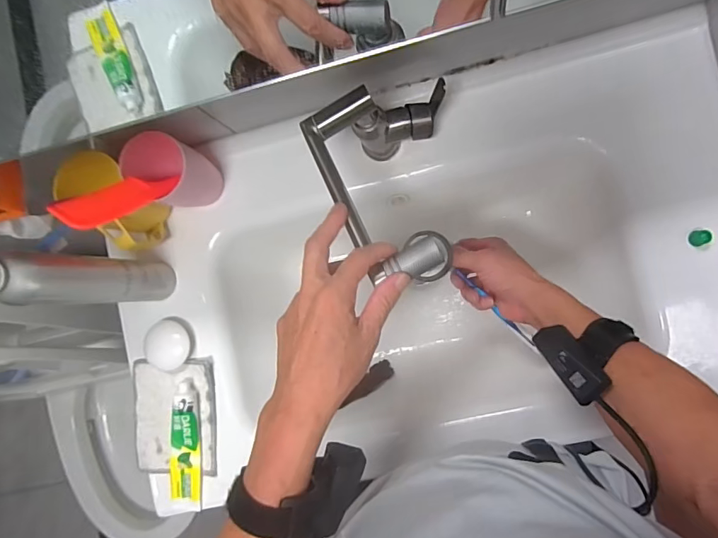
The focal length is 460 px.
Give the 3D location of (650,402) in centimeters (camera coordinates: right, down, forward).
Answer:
(23.5, 10.8, 34.6)

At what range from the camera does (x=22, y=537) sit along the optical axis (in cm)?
153.3

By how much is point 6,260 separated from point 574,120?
0.596 m

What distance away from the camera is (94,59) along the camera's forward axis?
0.668m

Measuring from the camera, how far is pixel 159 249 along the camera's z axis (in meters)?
0.645

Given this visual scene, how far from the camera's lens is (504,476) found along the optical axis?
0.347 meters

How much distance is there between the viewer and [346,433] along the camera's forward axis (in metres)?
0.595

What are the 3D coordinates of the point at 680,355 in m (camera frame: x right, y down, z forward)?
(0.368, 0.099, 0.487)

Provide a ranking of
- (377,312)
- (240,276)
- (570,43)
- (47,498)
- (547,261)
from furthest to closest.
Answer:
(47,498)
(240,276)
(547,261)
(570,43)
(377,312)

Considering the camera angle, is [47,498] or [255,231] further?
[47,498]

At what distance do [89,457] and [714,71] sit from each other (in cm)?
133.4

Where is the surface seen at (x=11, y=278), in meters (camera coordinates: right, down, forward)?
(-0.306, 0.009, 0.450)

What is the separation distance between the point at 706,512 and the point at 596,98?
0.431m

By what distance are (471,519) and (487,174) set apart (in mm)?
417

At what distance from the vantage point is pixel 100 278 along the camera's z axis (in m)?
0.535

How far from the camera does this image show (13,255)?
0.467 m

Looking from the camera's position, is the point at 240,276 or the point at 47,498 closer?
the point at 240,276

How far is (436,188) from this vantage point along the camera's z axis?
0.601m

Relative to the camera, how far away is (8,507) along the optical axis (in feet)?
5.013

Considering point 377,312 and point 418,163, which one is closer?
point 377,312

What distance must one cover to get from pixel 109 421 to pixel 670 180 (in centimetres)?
128.5

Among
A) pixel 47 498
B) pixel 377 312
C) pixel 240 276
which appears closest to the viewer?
pixel 377 312

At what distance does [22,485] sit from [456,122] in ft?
5.871
